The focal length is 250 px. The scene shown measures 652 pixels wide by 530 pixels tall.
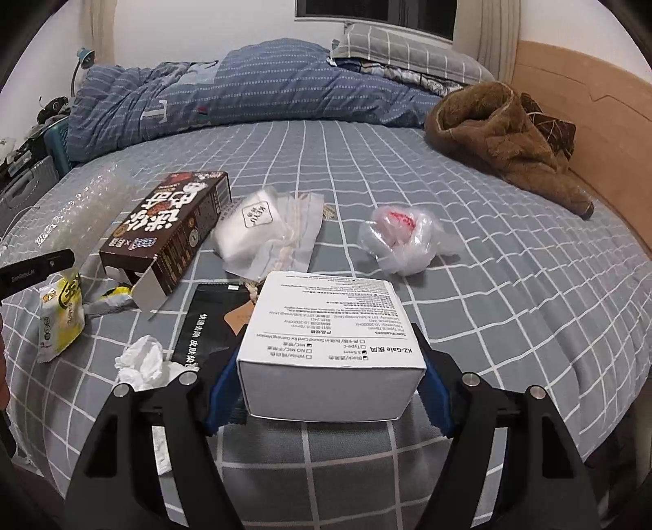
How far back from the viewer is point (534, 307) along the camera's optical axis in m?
0.190

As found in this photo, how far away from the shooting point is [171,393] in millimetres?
61

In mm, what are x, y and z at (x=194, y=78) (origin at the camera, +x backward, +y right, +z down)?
(-566, -457, -621)

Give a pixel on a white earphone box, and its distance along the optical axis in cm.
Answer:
(326,326), 9.9 cm

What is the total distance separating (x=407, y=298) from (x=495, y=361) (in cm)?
9.3

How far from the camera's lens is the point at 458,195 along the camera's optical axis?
34.7 centimetres

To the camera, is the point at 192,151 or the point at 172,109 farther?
the point at 172,109

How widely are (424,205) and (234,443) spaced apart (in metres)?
0.327

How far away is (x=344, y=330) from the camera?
0.098m

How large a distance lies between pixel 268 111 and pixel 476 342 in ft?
2.619

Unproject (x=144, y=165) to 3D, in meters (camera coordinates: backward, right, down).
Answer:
(-0.464, -0.475, -0.254)

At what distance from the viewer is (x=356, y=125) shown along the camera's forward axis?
2.222 ft

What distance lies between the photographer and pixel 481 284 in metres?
0.215

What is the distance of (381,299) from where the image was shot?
4.70 inches

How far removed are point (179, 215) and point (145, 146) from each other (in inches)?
29.44

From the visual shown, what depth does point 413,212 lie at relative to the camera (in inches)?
8.15

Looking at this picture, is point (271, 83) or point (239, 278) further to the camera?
point (271, 83)

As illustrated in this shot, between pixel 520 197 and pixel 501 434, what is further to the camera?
pixel 520 197
